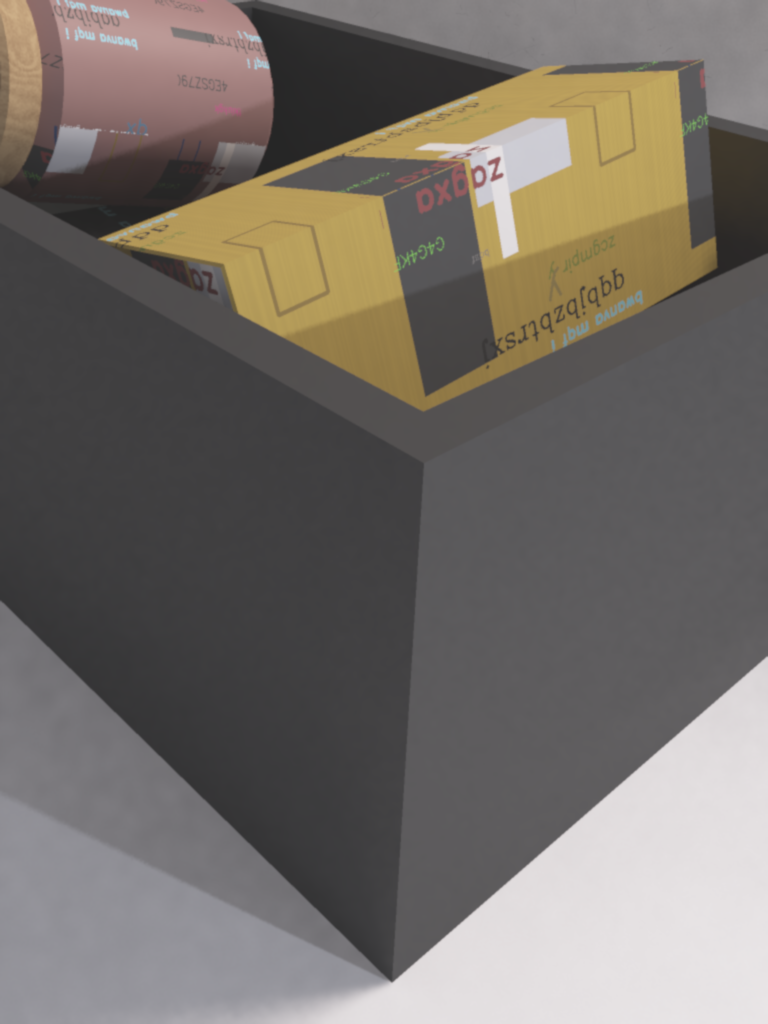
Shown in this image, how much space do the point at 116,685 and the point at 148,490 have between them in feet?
0.34

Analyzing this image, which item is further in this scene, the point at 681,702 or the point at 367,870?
the point at 681,702

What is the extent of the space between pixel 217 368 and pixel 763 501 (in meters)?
0.18

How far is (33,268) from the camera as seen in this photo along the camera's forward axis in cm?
29.8

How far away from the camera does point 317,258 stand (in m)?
0.29

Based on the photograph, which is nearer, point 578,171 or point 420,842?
point 420,842

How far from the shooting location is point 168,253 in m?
0.29

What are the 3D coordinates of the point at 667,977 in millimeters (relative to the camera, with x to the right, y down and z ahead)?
(80, 131, 308)

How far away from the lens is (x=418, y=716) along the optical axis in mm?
248

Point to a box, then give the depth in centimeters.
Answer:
(465,228), 31.9 centimeters

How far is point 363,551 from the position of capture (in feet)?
0.76

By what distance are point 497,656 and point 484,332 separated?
115 millimetres

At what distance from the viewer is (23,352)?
324 mm

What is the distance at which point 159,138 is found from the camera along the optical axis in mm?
406

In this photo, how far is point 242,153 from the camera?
0.44 metres

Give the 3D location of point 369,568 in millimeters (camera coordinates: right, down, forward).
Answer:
(-3, 12, 234)

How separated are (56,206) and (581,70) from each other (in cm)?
27.0

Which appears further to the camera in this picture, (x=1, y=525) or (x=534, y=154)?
(x=1, y=525)
